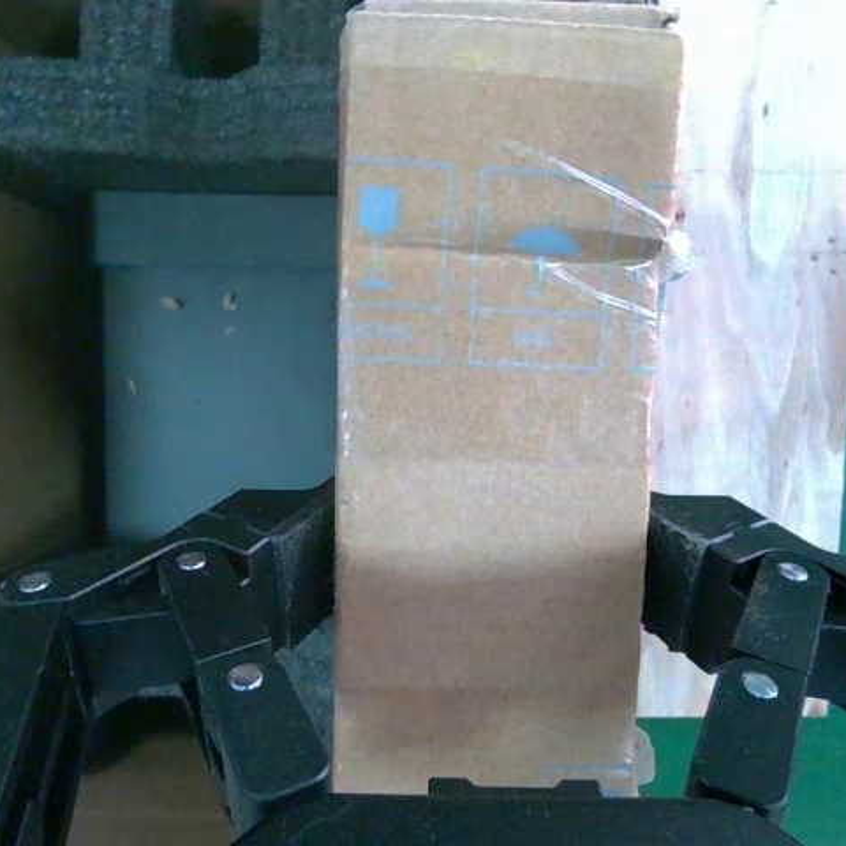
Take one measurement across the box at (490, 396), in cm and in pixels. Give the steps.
Physical span ≈ 5.1 cm
Edges: (339, 393), (649, 400)
Span in the image = √((649 - 339)² + (400 - 393)²) = 310 px
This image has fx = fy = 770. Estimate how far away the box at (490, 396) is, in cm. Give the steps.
Distance = focal length · physical span / span in the image = 770 · 5.1 / 310 = 12.7 cm
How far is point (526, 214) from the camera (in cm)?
12.1
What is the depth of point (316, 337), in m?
0.45
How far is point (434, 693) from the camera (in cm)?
13.1
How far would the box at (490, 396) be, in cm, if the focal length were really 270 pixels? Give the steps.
Distance = focal length · physical span / span in the image = 270 · 5.1 / 310 = 4.4 cm
